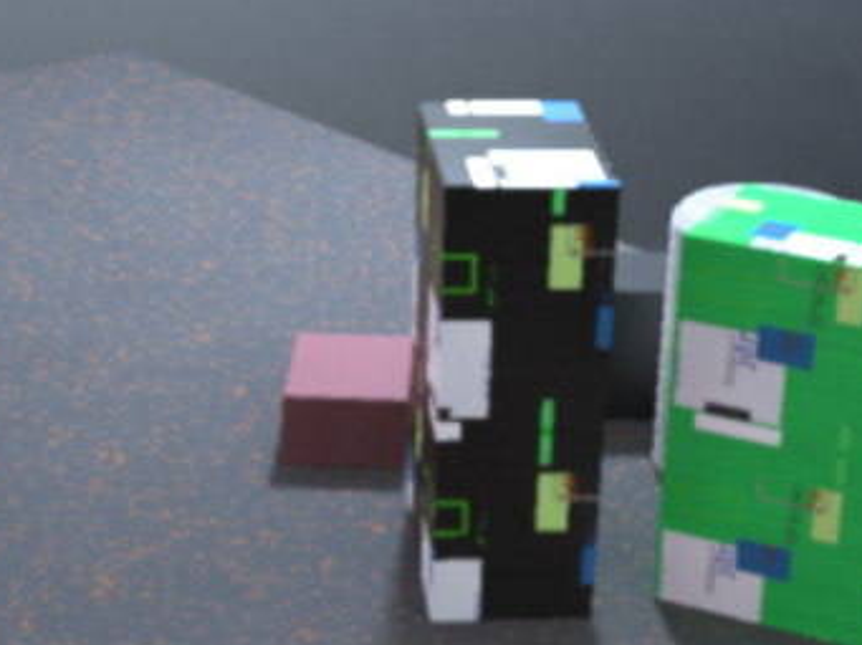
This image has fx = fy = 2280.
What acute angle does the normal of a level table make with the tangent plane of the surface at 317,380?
90 degrees.
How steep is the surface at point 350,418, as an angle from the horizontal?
90 degrees.
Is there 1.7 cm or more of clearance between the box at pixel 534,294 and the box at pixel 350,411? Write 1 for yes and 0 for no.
1
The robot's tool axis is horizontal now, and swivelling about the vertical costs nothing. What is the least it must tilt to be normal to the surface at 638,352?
0 degrees.
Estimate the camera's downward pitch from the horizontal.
21 degrees.
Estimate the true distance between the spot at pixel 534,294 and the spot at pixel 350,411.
16.9 cm.
